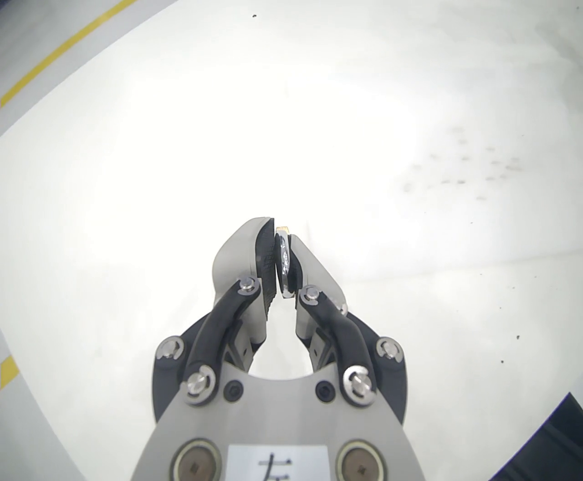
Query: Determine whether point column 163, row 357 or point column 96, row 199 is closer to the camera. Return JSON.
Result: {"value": "point column 163, row 357"}
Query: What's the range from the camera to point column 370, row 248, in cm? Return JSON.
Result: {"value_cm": 18.8}
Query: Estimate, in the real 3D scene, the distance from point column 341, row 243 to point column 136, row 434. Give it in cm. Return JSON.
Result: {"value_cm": 25.1}
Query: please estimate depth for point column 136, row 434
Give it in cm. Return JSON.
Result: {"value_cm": 18.0}
